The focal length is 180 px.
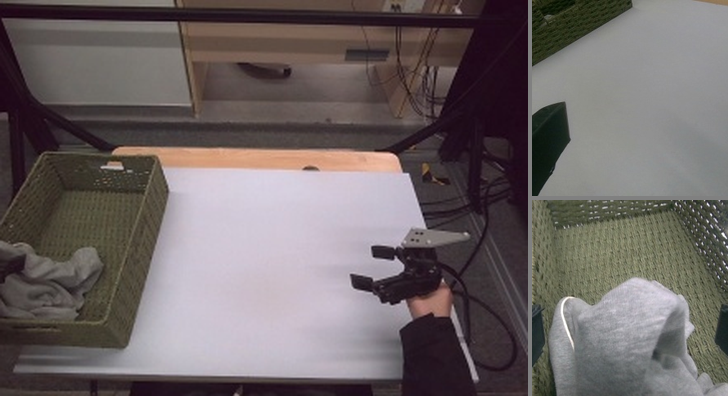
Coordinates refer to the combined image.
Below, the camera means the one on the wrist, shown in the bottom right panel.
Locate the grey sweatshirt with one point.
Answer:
[625, 343]

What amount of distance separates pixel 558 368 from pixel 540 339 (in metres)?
0.066

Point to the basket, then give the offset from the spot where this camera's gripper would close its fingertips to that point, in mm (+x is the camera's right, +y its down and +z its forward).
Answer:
[605,257], offset (-44, -79, 198)

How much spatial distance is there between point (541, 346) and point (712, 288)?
0.276m

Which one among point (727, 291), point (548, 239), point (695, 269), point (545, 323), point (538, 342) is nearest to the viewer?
point (538, 342)

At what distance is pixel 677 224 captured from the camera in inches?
14.19

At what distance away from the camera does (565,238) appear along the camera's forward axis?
326 millimetres

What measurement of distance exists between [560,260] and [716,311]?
26.8cm

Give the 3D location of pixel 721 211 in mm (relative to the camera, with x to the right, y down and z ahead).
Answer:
(128, -122, 259)

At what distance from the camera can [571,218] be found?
0.334 meters

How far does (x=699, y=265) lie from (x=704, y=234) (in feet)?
0.172

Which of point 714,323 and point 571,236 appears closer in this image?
point 714,323

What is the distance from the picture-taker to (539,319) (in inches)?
3.31

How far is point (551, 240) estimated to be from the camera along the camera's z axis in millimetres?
279

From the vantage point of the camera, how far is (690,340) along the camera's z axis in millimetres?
252

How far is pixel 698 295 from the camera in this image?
287 mm

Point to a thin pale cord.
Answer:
[565,322]

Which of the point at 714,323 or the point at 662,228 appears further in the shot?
the point at 662,228

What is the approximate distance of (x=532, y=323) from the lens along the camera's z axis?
7.7cm

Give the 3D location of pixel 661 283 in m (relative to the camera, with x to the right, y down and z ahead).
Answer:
(0.050, -0.023, 0.293)
